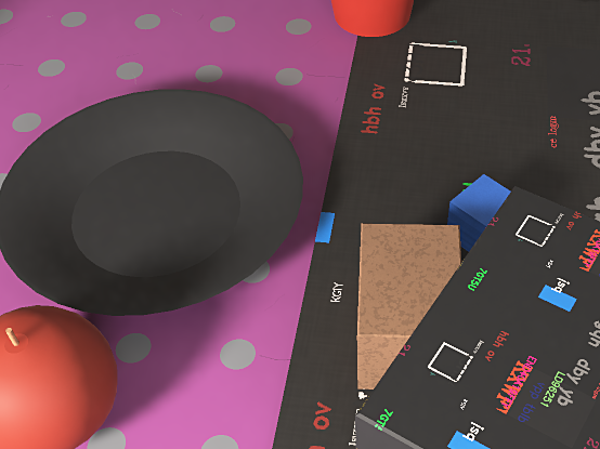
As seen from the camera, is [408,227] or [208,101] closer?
[408,227]

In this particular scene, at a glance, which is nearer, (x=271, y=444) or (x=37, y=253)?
(x=271, y=444)

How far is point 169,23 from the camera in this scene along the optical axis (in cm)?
61.7

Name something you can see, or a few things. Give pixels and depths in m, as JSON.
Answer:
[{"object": "plate", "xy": [148, 202], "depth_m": 0.500}, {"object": "box", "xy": [399, 288], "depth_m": 0.392}]

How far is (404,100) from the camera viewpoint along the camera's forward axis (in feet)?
1.794

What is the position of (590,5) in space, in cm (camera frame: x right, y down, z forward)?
(20.5, -15.4, 60.0)

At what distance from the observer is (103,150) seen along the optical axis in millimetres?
523

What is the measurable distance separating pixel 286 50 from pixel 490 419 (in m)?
0.417

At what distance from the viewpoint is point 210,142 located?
52.3 centimetres

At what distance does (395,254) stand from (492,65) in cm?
21.5

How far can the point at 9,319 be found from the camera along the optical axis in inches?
14.99

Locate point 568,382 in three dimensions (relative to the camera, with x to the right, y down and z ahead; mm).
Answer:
(69, 41, 218)

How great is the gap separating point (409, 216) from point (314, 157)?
7.5 centimetres

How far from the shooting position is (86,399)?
1.218 feet

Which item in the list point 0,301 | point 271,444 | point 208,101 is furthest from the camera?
point 208,101

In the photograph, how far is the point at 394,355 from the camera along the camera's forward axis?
387mm

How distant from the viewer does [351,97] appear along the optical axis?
55.1 centimetres

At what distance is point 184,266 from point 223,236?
0.029 m
